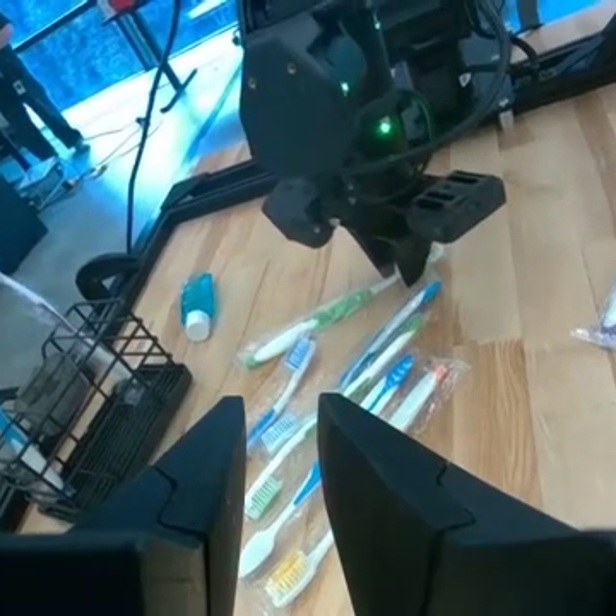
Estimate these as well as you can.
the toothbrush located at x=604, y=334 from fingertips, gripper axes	right by 21.0 cm, down by 6.8 cm, forward by 20.8 cm
